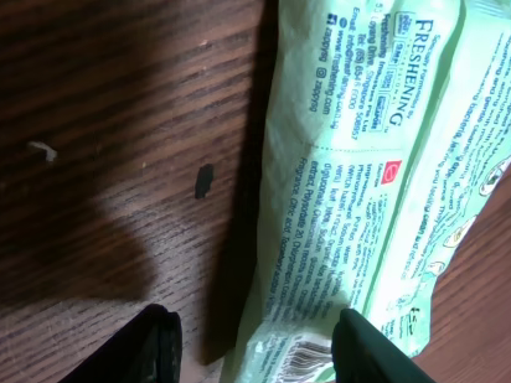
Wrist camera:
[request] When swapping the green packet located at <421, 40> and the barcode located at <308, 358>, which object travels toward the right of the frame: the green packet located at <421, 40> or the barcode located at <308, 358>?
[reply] the barcode
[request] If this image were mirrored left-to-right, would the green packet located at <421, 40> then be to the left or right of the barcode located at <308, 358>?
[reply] left
